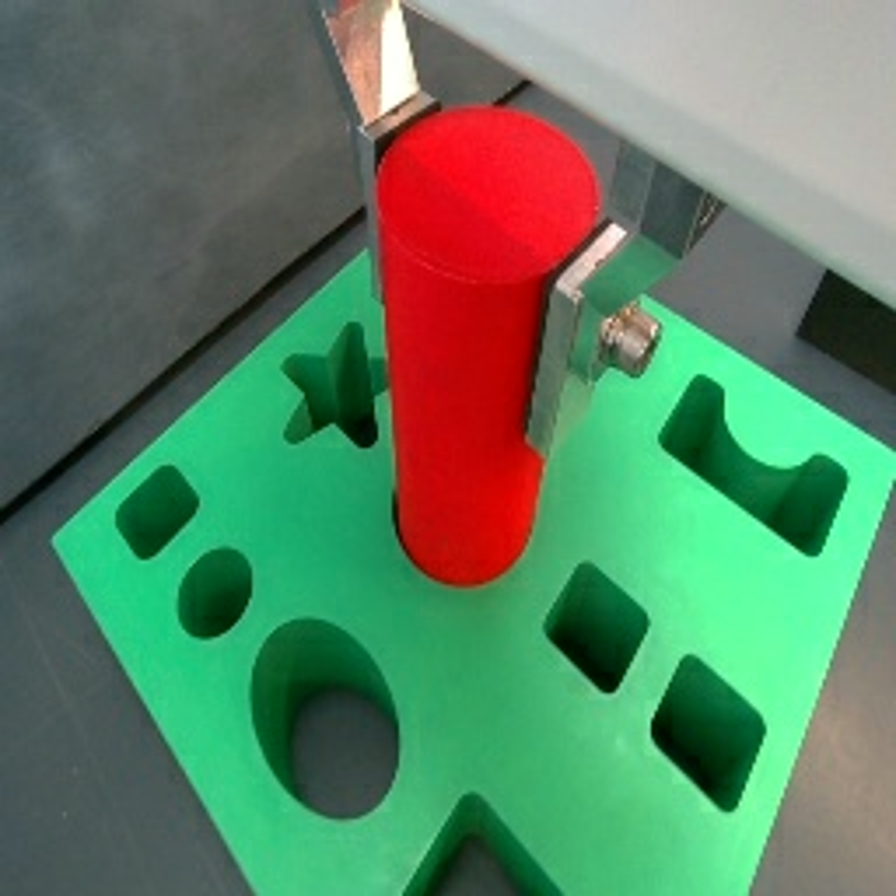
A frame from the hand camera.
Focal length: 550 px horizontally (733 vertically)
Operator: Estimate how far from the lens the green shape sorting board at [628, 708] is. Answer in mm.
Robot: About 166mm
